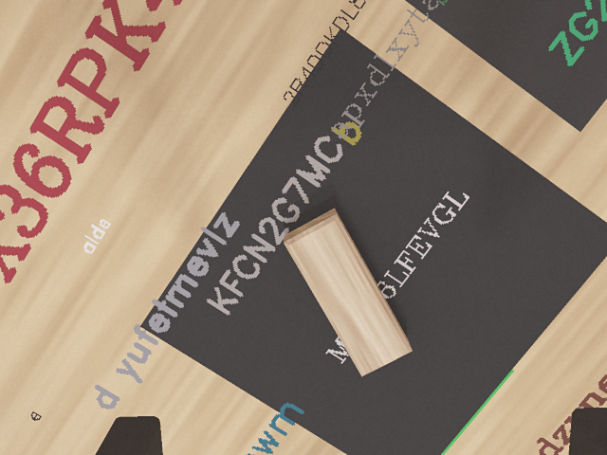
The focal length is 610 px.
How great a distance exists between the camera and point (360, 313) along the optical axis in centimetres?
19.0

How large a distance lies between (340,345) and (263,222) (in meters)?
0.05

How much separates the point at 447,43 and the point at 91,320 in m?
0.14

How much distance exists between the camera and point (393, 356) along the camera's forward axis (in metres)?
0.19

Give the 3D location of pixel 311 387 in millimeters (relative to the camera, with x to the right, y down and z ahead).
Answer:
(3, 55, 208)

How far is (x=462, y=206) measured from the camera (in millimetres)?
194

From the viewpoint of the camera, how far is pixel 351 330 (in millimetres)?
191

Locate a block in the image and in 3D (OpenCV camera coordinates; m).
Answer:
(347,292), at (0.014, 0.020, 0.188)

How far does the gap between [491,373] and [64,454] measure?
15.1 cm

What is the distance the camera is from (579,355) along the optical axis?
205 millimetres

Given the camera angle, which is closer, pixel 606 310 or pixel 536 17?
pixel 536 17

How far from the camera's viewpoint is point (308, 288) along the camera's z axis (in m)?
0.20

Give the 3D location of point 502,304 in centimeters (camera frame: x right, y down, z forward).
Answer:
(6.6, 2.6, 20.1)

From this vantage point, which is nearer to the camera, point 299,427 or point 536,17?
point 536,17

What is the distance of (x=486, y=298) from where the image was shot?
0.658 ft

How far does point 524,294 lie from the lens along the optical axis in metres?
0.20

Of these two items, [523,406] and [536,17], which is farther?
[523,406]

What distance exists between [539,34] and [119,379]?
175 mm
